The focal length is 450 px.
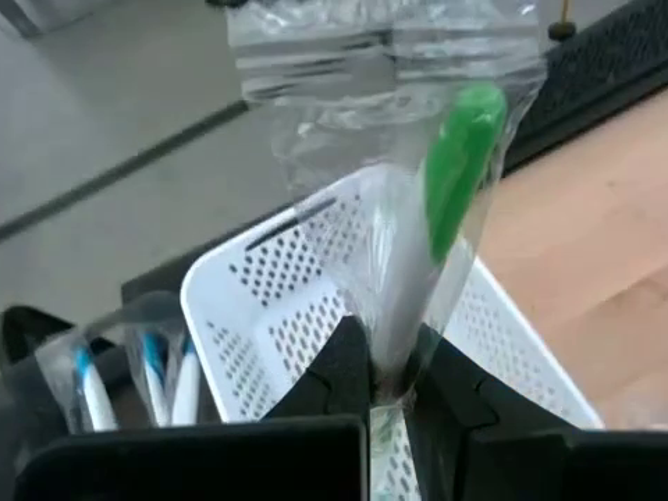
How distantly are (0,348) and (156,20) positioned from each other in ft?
6.75

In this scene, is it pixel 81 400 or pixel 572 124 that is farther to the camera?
pixel 572 124

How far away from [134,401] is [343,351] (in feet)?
0.88

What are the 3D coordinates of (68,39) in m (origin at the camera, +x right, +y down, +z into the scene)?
(-1.192, -0.948, 2.035)

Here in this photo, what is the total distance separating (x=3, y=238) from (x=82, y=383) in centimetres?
166.2

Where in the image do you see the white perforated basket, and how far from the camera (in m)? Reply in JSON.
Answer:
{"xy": [298, 284], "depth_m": 0.319}

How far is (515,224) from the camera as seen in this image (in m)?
0.32

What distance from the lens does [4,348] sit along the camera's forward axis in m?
0.30

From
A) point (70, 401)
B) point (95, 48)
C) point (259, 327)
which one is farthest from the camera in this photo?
point (95, 48)

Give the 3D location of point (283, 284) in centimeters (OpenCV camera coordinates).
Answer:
(-3.5, 2.4, 31.2)

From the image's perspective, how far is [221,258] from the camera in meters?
0.26

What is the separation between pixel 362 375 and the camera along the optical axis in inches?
2.90

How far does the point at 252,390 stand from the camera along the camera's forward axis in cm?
26.4

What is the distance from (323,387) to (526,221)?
28.9cm

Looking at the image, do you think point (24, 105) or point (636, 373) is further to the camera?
point (24, 105)

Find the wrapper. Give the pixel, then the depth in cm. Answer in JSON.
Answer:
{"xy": [393, 334], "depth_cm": 8.3}

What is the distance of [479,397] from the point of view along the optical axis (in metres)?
0.07

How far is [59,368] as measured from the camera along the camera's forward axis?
0.829ft

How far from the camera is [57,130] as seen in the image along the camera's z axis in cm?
177.7
